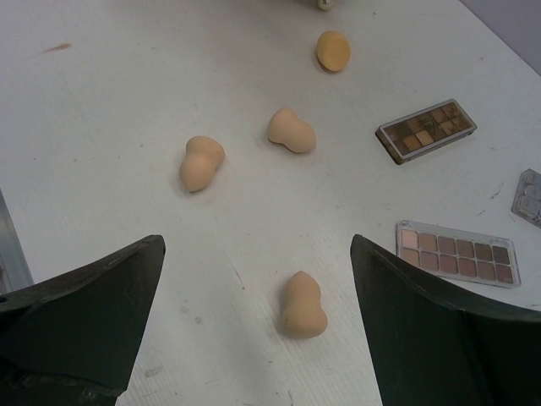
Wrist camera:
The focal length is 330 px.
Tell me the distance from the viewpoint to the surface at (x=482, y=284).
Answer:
13.3 inches
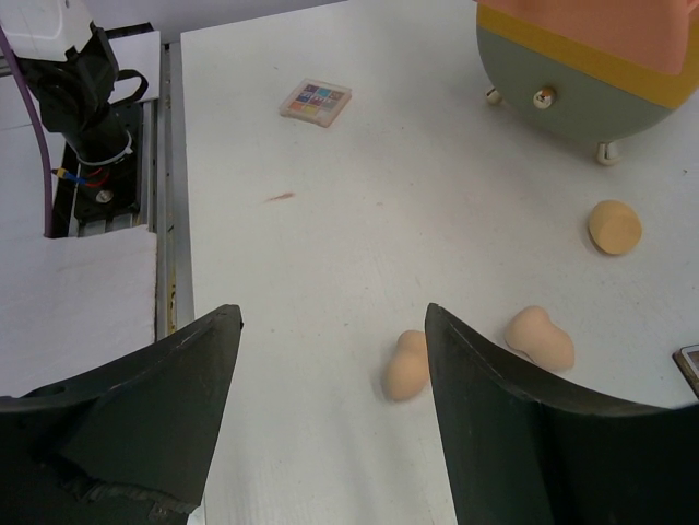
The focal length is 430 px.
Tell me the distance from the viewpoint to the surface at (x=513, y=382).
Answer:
3.2 inches
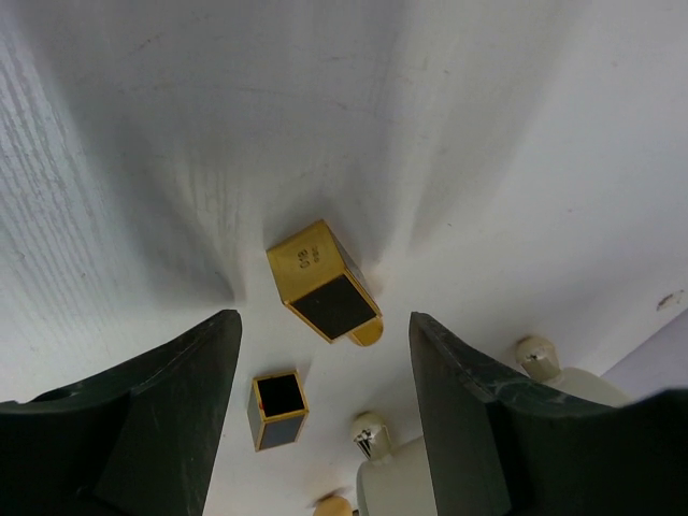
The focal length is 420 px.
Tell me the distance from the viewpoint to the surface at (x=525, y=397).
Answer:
2.6 inches
